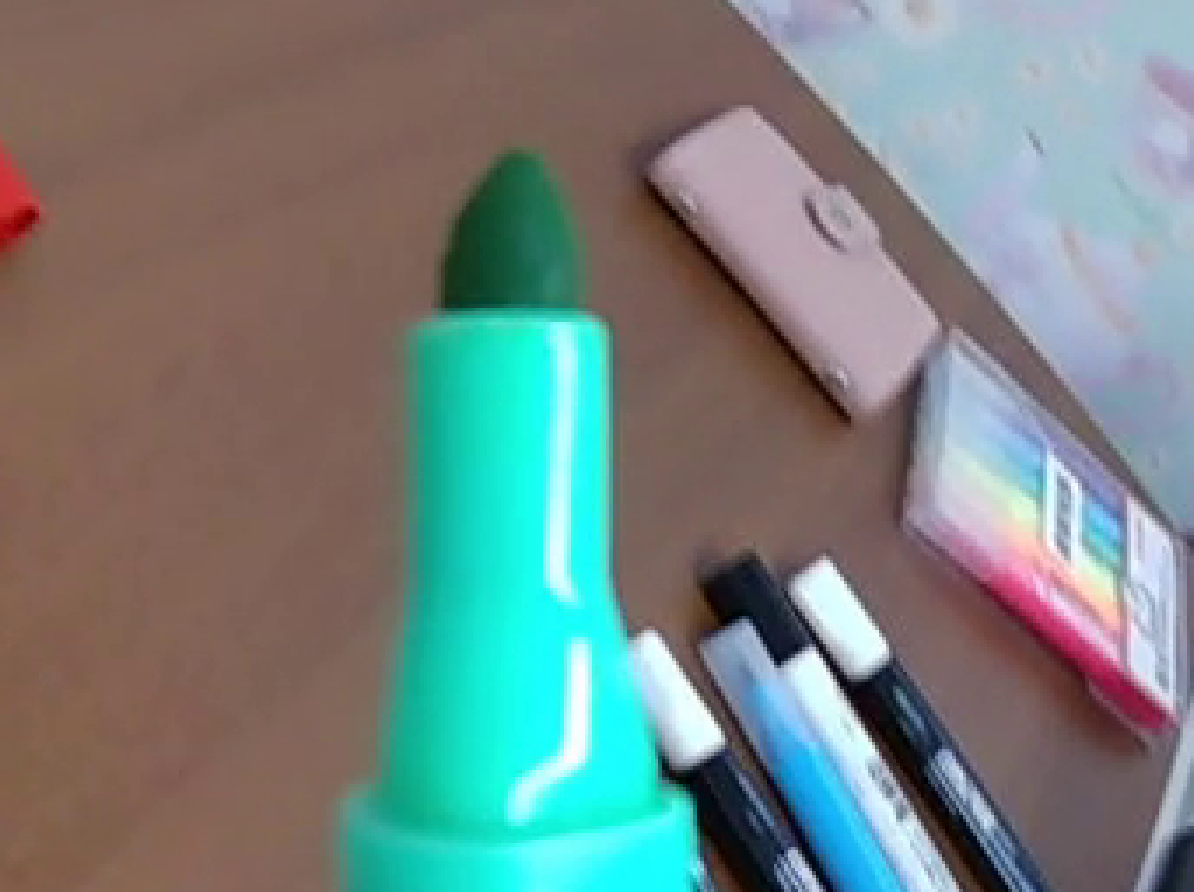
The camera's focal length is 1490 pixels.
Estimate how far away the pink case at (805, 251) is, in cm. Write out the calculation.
True size ≈ 11.0 cm
Edges: (698, 126), (913, 379)
Apparent size = sqrt((913 - 698)^2 + (379 - 126)^2) = 332 px
Depth = focal length * true size / apparent size = 1490 * 11.0 / 332 = 49.4 cm
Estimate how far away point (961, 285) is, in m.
0.562
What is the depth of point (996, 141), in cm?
60.5
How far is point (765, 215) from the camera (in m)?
0.465
